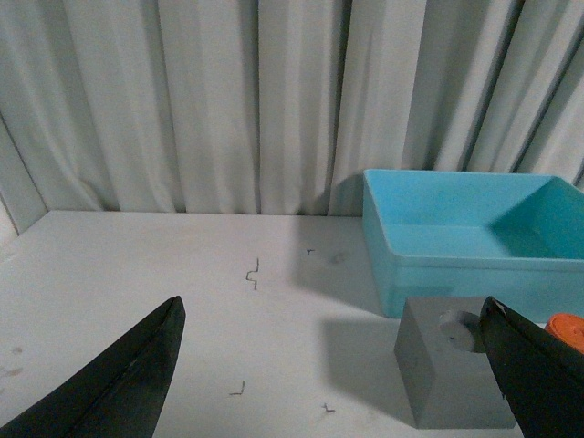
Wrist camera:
Do you need to move left to be aligned with the recessed cube? -> No.
Determine the axial distance between the fingertips and the recessed cube. No need to be exact. Tell me briefly. -> Around 12 centimetres to go.
Looking through the gripper camera, what's the vertical distance between the gripper's aim line and the recessed cube? No need to be exact. Answer in a sentence. -> That's 19 centimetres down, gripper frame.
